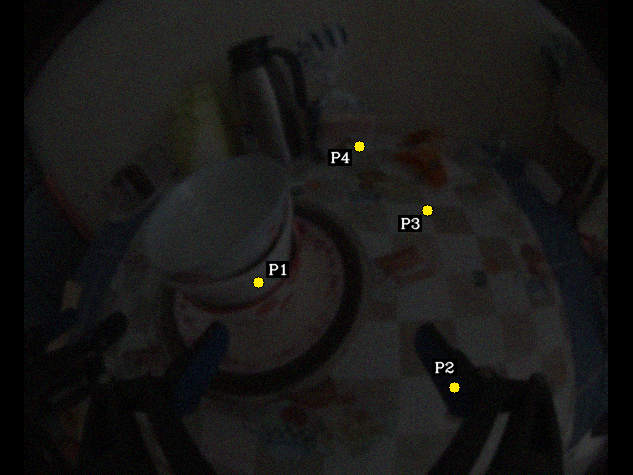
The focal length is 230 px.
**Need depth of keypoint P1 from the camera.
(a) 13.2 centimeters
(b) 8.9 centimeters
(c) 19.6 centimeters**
a

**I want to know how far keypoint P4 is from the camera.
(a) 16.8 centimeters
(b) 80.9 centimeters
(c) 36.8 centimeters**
c

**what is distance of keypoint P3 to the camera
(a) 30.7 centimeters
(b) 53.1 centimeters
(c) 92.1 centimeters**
a

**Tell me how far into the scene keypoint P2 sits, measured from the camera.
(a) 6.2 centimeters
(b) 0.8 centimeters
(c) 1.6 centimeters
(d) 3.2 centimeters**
a

